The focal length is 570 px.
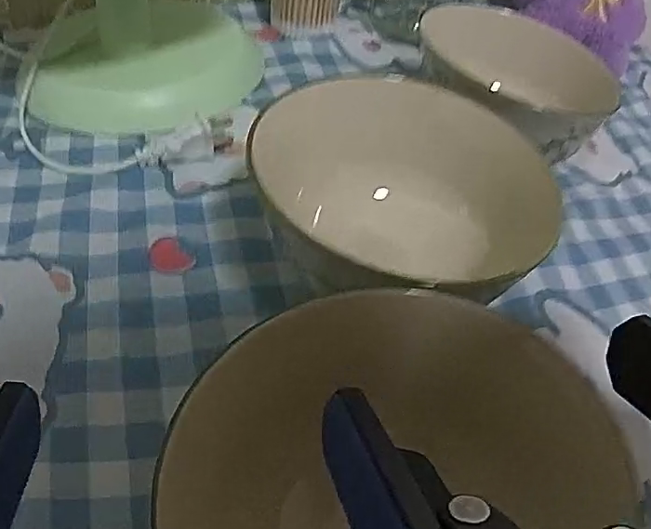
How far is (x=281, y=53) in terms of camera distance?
0.398 meters

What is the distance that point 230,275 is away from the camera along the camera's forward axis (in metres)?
0.254

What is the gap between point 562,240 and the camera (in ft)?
0.992

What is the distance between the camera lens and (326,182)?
246 millimetres

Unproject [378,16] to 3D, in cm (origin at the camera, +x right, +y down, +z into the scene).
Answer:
(5.0, -19.5, 42.9)

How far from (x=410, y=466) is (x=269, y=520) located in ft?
0.222

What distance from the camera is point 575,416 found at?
15.2cm

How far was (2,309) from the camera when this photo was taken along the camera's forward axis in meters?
0.220

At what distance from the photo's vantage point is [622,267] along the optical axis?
29.7 centimetres

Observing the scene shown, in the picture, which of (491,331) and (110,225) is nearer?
(491,331)

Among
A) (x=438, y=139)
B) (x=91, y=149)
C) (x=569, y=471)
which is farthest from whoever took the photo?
(x=91, y=149)

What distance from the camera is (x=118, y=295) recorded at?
0.237m

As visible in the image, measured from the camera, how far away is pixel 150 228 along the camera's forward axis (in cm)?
26.7

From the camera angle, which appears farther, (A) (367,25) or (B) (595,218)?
(A) (367,25)

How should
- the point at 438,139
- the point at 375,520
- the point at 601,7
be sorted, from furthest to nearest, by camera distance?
the point at 601,7 → the point at 438,139 → the point at 375,520

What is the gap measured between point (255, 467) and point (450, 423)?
0.062 meters

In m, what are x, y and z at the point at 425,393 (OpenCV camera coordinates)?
(0.031, 0.038, 0.169)

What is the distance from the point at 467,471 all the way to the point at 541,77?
271 mm

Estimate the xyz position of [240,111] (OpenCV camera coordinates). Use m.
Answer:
(-0.050, -0.094, 0.341)

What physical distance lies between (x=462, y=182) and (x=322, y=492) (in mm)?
154

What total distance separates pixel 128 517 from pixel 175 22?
0.331 meters

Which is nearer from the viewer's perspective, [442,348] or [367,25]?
[442,348]

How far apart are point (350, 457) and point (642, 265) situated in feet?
0.902
